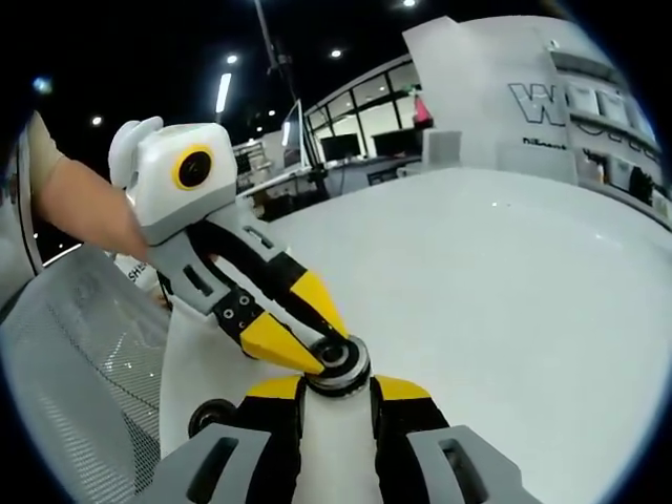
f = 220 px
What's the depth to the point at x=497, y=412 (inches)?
3.1
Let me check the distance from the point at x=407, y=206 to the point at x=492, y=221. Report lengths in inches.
7.4
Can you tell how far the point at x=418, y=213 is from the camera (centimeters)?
38.2
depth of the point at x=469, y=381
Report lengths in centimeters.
10.4
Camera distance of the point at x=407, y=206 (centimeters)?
43.6
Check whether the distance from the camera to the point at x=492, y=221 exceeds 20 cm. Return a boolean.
True
